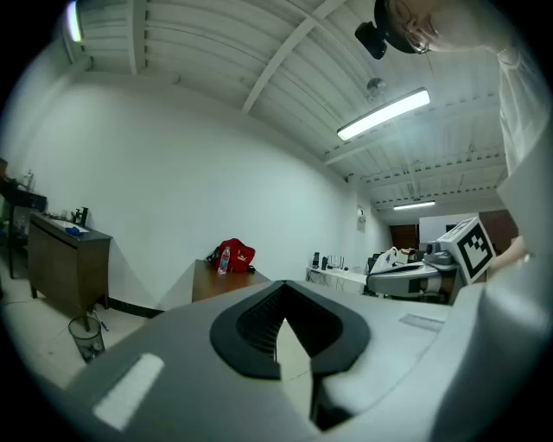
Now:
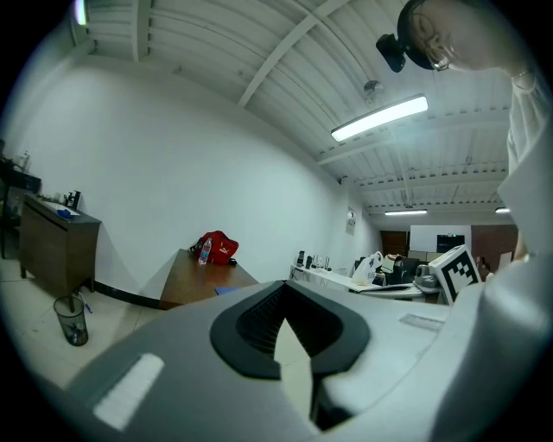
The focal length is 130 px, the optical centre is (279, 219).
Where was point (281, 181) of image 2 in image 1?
[290, 184]
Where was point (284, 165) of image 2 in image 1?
[292, 168]
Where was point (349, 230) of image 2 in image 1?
[360, 227]
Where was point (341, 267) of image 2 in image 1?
[355, 265]
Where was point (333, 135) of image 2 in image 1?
[339, 134]
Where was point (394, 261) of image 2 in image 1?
[408, 255]
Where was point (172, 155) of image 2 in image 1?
[181, 166]
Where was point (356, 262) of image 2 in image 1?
[369, 259]
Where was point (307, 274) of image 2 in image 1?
[323, 276]
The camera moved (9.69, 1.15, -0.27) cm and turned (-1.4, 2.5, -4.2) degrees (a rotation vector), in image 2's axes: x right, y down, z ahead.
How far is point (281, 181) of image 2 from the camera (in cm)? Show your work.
Match in image 1: (290, 184)
Lens distortion: small
Corrected for the turn = (290, 184) rotated by (1.4, -2.5, 4.2) degrees = (287, 181)
Shift in x = 287 − 281 = 6 px, too small to triangulate
Estimated depth ≈ 185.7 cm
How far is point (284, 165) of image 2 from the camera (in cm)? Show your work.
Match in image 1: (292, 168)
Lens distortion: small
Corrected for the turn = (292, 168) rotated by (1.4, -2.5, 4.2) degrees = (290, 165)
Shift in x = 290 − 284 = 6 px, too small to triangulate
Estimated depth ≈ 190.2 cm
